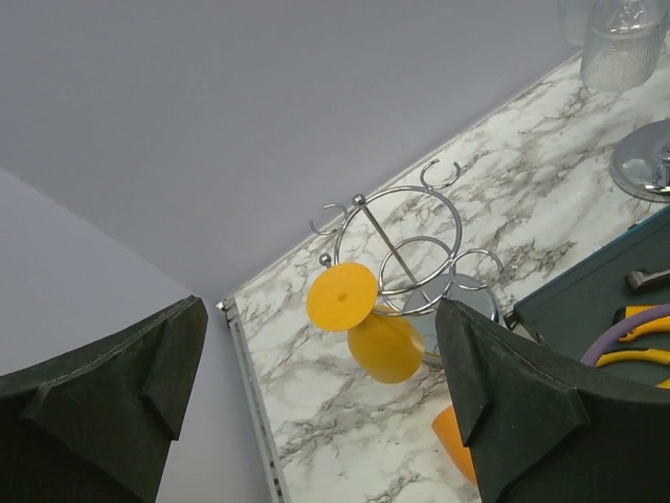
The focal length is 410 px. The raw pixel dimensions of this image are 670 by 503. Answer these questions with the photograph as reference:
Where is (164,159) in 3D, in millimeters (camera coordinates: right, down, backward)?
(-277, -155, -652)

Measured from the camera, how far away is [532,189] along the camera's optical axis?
0.680m

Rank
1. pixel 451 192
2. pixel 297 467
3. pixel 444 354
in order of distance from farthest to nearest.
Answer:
pixel 451 192 → pixel 297 467 → pixel 444 354

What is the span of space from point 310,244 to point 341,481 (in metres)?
0.443

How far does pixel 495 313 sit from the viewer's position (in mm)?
583

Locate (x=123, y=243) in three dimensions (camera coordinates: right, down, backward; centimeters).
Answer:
(-38.0, -2.3, -72.0)

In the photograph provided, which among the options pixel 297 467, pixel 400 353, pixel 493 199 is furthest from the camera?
pixel 493 199

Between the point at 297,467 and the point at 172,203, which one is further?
the point at 172,203

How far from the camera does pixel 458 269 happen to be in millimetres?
663

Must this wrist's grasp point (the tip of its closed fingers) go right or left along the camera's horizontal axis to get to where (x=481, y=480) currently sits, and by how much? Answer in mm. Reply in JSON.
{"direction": "right", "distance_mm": 45}

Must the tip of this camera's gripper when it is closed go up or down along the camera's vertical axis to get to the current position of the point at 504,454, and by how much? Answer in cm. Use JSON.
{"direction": "down", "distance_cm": 2.7}

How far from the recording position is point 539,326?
51.6cm

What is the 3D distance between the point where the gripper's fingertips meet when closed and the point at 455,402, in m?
0.056

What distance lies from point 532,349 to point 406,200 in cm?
71.6

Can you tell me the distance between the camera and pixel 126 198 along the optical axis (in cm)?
66.9

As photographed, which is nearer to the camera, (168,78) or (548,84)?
(168,78)

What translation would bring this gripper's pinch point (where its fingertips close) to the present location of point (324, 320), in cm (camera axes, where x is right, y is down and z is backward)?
(-0.7, 4.2, -24.8)

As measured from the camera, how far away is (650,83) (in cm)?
68.7

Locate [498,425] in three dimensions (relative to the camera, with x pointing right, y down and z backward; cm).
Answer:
(3.8, 4.0, -9.7)

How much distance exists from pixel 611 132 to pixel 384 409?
57.8 cm

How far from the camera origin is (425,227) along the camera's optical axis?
0.737 meters

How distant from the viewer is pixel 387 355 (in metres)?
0.459

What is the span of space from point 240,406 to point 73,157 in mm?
484

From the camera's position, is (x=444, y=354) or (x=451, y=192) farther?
(x=451, y=192)

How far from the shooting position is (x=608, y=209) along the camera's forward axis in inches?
23.73

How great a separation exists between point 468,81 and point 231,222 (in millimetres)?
520

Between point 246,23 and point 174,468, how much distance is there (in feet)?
1.965
